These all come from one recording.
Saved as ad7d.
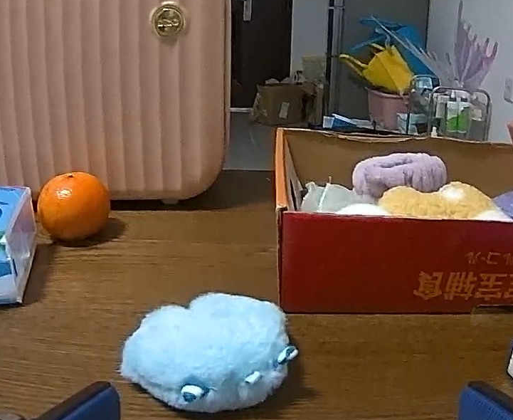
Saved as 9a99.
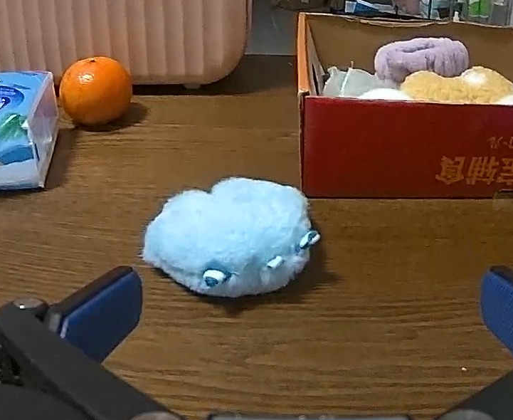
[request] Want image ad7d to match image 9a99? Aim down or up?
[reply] down
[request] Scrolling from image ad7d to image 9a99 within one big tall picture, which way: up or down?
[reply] down
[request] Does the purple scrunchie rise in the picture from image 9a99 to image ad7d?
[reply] no
